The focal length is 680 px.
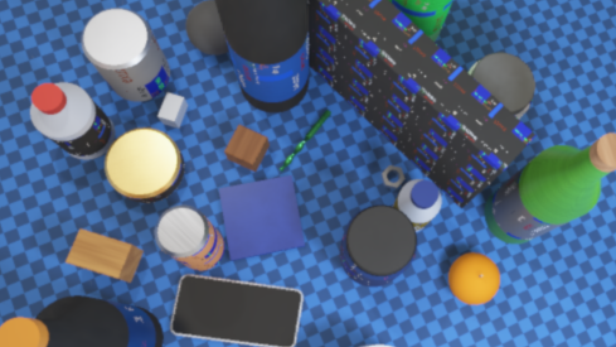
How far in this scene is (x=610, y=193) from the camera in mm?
840

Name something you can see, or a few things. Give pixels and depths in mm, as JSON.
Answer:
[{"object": "bottle", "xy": [265, 22], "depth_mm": 635}, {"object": "ball", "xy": [207, 29], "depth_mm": 829}, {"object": "can", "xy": [189, 237], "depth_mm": 698}, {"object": "tile", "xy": [261, 217], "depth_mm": 831}]

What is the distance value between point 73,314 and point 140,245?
0.239m

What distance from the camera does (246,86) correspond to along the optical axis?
0.809 m

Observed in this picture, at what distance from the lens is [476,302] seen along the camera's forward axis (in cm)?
77.0

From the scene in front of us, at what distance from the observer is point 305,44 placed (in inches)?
28.94

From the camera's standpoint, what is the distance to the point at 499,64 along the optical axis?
2.493ft

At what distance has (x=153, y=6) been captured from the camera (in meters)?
0.905

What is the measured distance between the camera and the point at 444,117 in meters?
0.662

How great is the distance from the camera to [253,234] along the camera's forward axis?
826 mm

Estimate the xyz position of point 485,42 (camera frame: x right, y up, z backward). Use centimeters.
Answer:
(24.0, 17.7, -89.1)

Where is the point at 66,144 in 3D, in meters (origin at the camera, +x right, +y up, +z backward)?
(-0.264, 0.032, -0.794)
